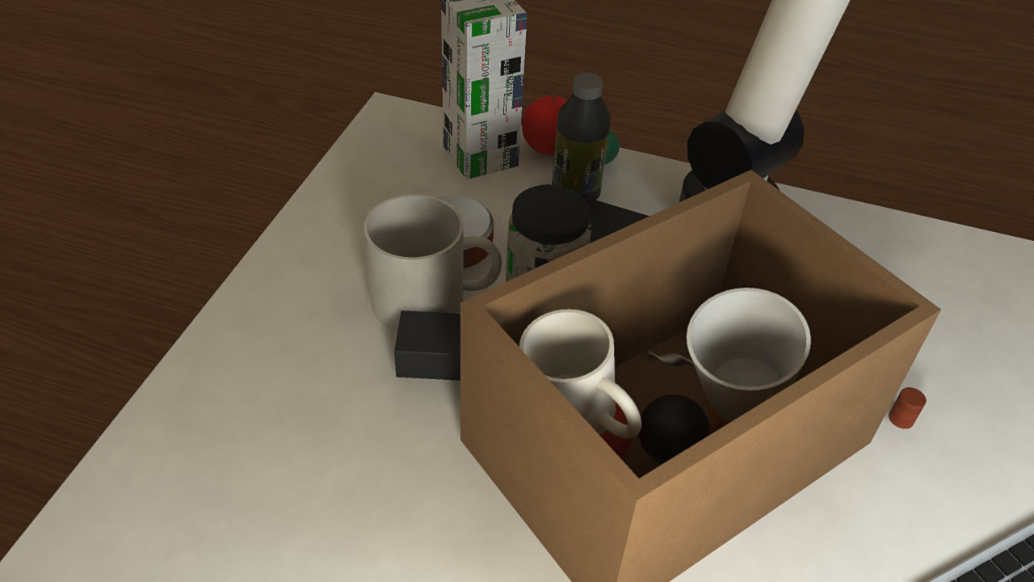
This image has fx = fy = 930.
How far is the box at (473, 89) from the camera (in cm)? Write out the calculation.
Physical span ≈ 8.9 cm
Edge pixels: (443, 89), (522, 89)
Apparent span = 522 - 443 = 79 px
Distance = focal length · physical span / apparent span = 930 · 8.9 / 79 = 104.8 cm
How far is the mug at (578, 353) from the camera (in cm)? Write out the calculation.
Physical span ≈ 11.0 cm
Edge pixels: (544, 315), (640, 422)
Apparent span = √((640 - 544)² + (422 - 315)²) = 144 px
Distance = focal length · physical span / apparent span = 930 · 11.0 / 144 = 71.0 cm
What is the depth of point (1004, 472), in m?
0.80
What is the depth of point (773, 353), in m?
0.75
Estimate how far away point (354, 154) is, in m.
1.08
